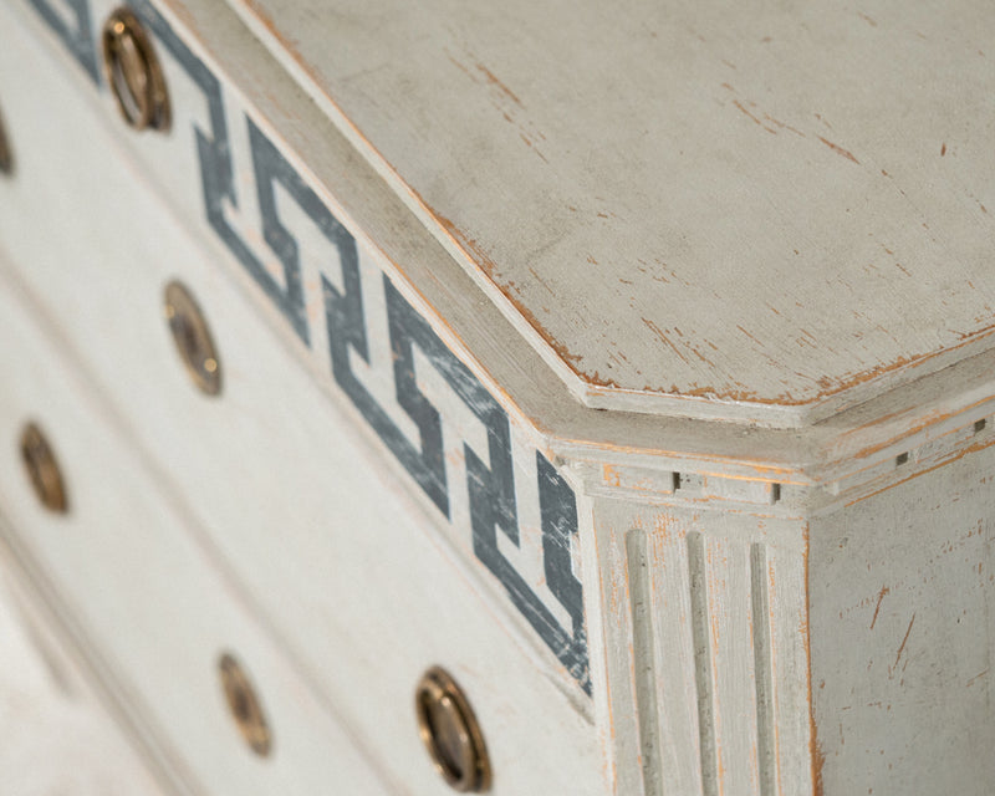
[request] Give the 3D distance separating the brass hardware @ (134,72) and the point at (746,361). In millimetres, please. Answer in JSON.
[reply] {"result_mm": 354}
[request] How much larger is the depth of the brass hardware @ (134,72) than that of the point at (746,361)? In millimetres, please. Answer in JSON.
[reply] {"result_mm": 238}
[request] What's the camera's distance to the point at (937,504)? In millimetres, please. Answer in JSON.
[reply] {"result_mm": 665}
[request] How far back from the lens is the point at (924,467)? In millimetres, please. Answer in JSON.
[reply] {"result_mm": 655}
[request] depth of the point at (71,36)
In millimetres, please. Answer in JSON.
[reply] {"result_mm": 956}
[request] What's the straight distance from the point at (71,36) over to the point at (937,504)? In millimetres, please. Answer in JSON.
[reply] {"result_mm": 486}
